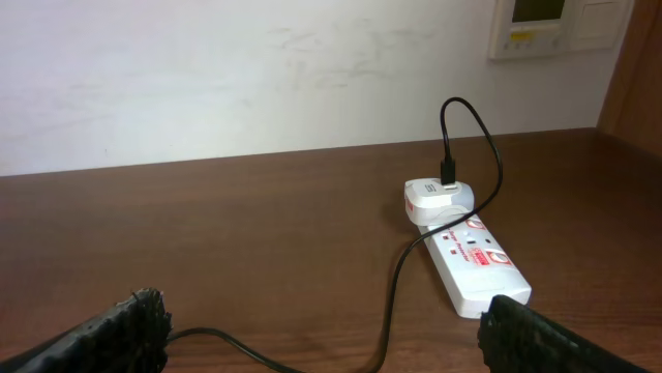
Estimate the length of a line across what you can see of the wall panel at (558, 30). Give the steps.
Real size ≈ 21.9 cm
Endpoints: (491, 30), (620, 30)
Size in pixels = 620 - 491 = 129 px
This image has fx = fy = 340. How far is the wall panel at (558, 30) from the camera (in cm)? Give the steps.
Distance = focal length × real size / size in pixels = 340 × 21.9 / 129 = 57.7 cm
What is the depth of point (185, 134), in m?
0.595
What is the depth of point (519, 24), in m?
0.531
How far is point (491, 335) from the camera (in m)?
0.091
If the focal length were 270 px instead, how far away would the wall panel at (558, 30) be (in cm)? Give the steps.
Distance = focal length × real size / size in pixels = 270 × 21.9 / 129 = 45.8 cm
